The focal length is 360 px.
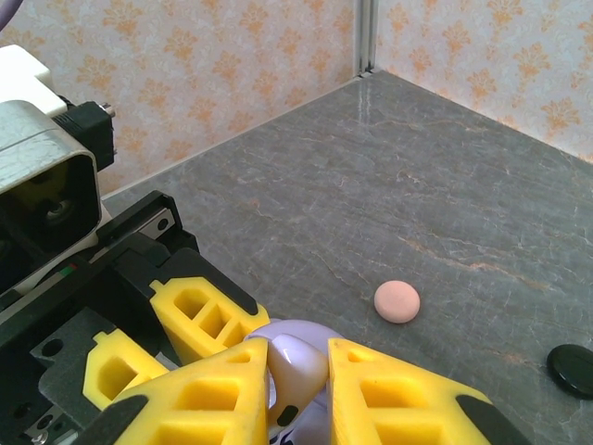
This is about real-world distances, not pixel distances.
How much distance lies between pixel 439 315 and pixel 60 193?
0.391 m

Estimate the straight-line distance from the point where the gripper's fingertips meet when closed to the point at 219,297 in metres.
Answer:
0.053

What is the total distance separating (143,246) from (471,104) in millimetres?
703

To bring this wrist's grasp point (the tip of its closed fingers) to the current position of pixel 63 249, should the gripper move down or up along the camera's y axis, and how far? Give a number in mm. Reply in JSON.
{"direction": "up", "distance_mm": 26}

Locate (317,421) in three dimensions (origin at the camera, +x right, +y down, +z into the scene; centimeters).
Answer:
(0.5, 5.7, 10.2)

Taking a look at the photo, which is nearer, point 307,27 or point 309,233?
point 309,233

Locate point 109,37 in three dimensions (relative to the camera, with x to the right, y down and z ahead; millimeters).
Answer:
(-287, -274, 541)

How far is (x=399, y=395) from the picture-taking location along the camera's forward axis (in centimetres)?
7.1

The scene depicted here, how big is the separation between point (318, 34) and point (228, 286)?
0.740m

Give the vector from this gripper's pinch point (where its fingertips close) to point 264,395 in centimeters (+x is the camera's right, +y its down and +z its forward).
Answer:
(-0.7, -0.2, -2.6)

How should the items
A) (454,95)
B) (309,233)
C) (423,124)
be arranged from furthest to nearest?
(454,95)
(423,124)
(309,233)

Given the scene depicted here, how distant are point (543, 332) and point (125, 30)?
0.682 m

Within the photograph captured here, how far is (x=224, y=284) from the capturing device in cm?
14.0

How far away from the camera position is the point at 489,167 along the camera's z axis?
0.552m

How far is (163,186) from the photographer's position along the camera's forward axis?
60.2cm

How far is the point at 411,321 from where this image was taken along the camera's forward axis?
0.399 metres

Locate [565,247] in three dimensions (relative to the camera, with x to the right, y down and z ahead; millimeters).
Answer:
(328, 34, 443)

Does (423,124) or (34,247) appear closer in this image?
(34,247)

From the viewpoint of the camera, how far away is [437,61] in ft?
2.301

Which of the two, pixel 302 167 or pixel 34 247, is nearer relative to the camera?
pixel 34 247

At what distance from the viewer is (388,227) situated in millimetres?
492

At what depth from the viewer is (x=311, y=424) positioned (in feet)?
0.336

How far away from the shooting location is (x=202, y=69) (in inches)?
25.68

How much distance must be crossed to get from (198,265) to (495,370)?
343 millimetres

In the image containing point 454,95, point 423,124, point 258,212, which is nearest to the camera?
point 258,212

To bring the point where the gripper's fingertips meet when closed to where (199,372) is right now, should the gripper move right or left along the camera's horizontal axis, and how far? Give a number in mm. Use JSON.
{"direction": "left", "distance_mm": 21}

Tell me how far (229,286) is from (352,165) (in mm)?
475
